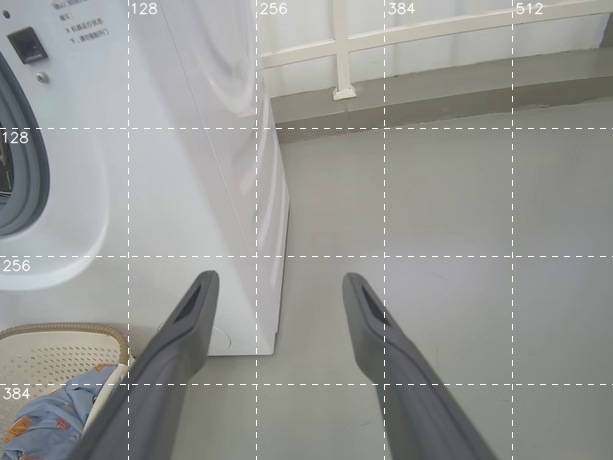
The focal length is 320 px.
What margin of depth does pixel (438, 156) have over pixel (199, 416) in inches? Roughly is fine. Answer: Roughly 16 inches farther from the camera.
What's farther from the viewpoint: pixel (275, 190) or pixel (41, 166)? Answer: Pixel (275, 190) is further away.
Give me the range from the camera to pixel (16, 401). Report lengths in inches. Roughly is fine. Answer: I'd say 17 inches.
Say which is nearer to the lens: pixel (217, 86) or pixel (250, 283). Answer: I'd say pixel (217, 86).
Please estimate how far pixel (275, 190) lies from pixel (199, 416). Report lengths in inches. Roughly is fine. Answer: Looks like 14 inches.
